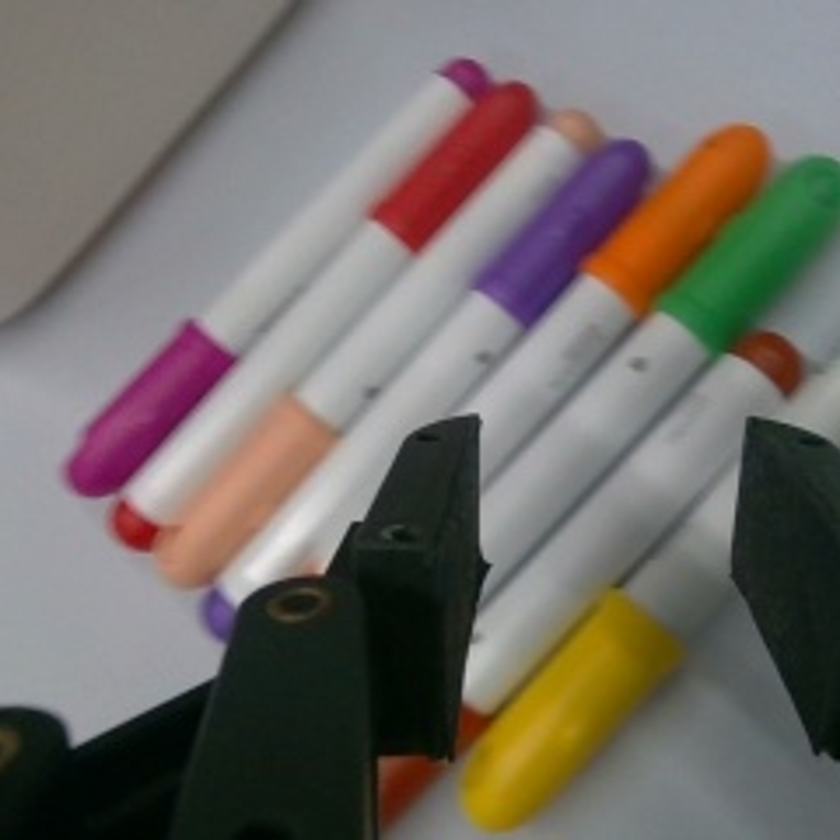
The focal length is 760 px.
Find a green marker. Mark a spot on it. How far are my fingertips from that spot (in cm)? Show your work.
Where the fingertips would meet: at (595, 464), depth ≈ 11.2 cm
Green marker: at (729, 288), depth ≈ 14.9 cm
Ahead = object depth - fingertip depth = 14.9 - 11.2 = 3.7 cm
Right of the fingertips ≈ 2.9 cm
Down from the fingertips ≈ -3.2 cm
Straight-line distance = sqrt(ahead^2 + right^2 + down^2) = sqrt(3.7^2 + 2.9^2 + (-3.2)^2) = 5.7 cm
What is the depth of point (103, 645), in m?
0.17
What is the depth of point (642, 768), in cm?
13.9
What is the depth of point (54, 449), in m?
0.19
